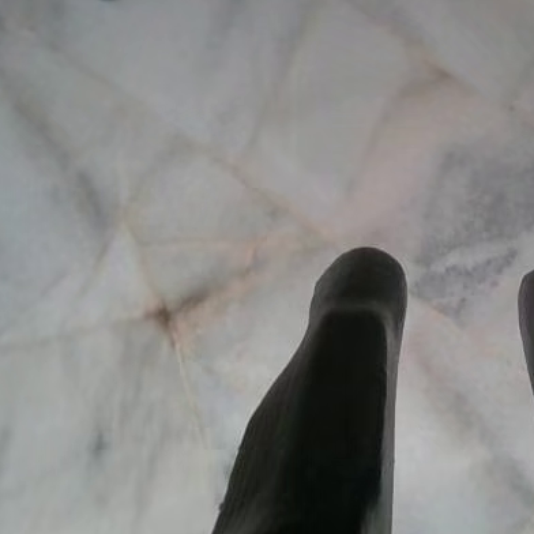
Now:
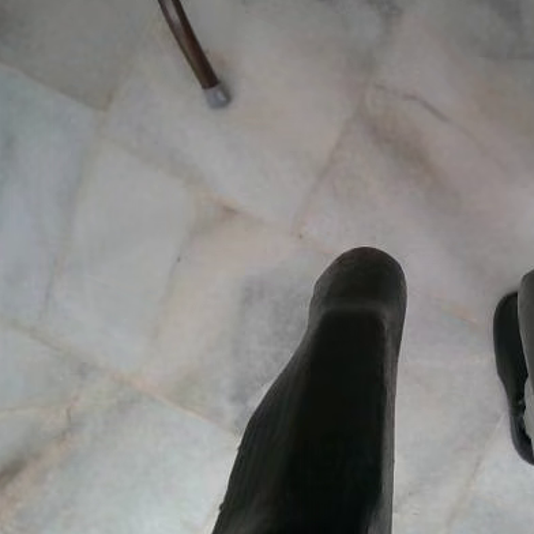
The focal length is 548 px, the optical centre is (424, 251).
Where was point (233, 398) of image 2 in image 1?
[417, 260]
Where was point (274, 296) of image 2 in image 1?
[475, 165]
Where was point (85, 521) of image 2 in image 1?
[255, 356]
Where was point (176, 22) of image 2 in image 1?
out of view
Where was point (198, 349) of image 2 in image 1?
[390, 207]
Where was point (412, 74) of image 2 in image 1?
out of view
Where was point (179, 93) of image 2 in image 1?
out of view
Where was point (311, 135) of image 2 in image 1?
out of view
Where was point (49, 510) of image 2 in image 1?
[225, 340]
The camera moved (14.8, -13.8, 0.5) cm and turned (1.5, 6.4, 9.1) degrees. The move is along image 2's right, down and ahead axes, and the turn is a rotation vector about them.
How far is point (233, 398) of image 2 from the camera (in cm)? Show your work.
In image 1: (417, 260)
Lens distortion: small
With the camera's turn undone = (417, 260) rotated by (-1.5, -6.4, -9.1) degrees = (358, 280)
Parallax in x = 358 - 233 = 125 px
Pixels from centre = 358 - 424 = -66 px
Depth = (focal length * move right - pixels from centre * move ahead) / parallax = (548 * 14.8 - (-66) * 0.5) / 125 = (8110.4 - (-33)) / 125 = 8143.4 / 125 = 65.1 cm
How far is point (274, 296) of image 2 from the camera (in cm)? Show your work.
In image 1: (475, 165)
Lens distortion: small
With the camera's turn undone = (475, 165) rotated by (-1.5, -6.4, -9.1) degrees = (401, 178)
Parallax in x = 401 - 274 = 127 px
Pixels from centre = 401 - 424 = -23 px
Depth = (focal length * move right - pixels from centre * move ahead) / parallax = (548 * 14.8 - (-23) * 0.5) / 127 = (8110.4 - (-11.5)) / 127 = 8121.9 / 127 = 64.0 cm
